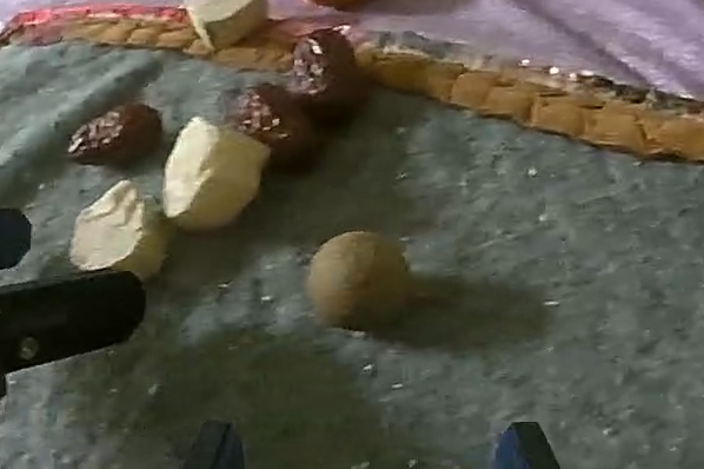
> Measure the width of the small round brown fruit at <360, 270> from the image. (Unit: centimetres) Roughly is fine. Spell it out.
Two centimetres.
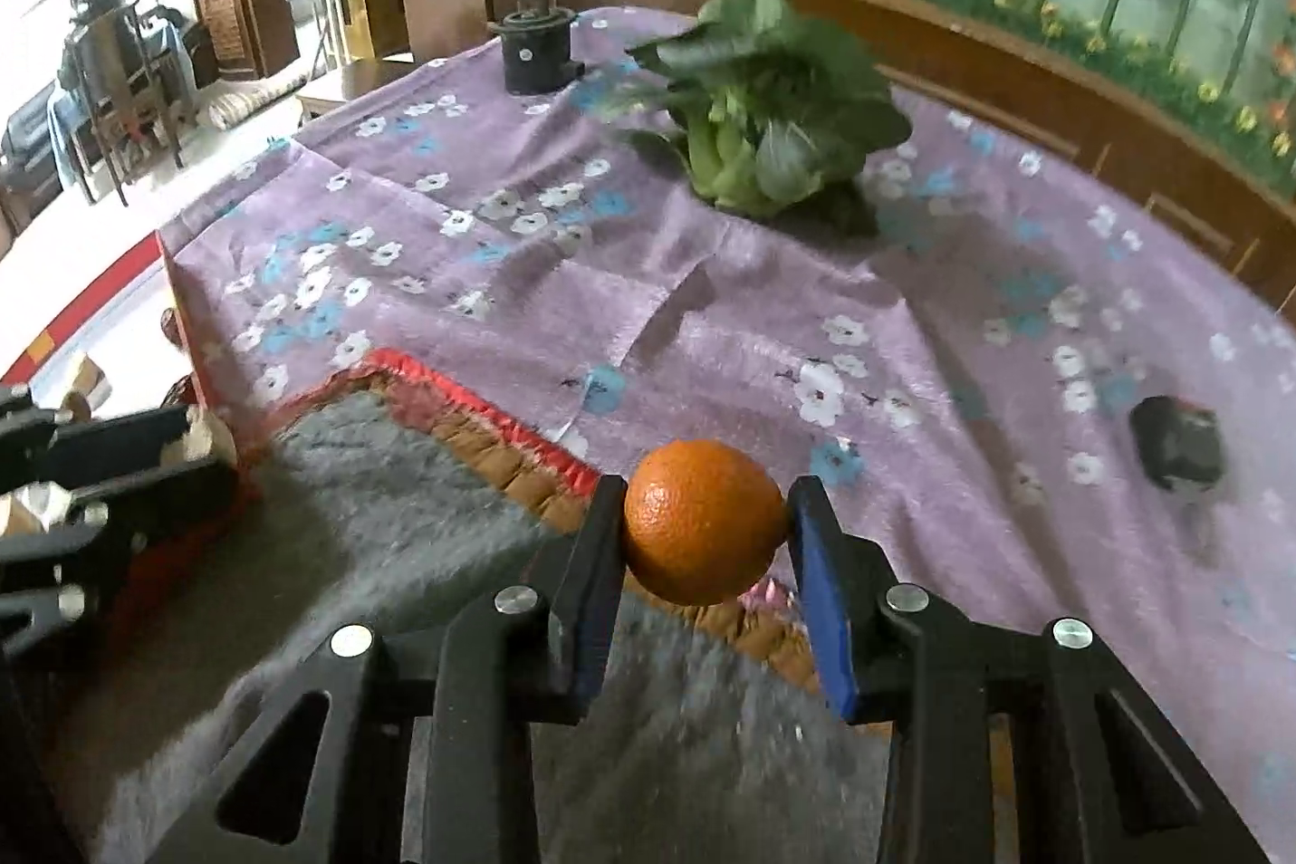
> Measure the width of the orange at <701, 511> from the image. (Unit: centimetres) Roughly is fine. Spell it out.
Three centimetres.
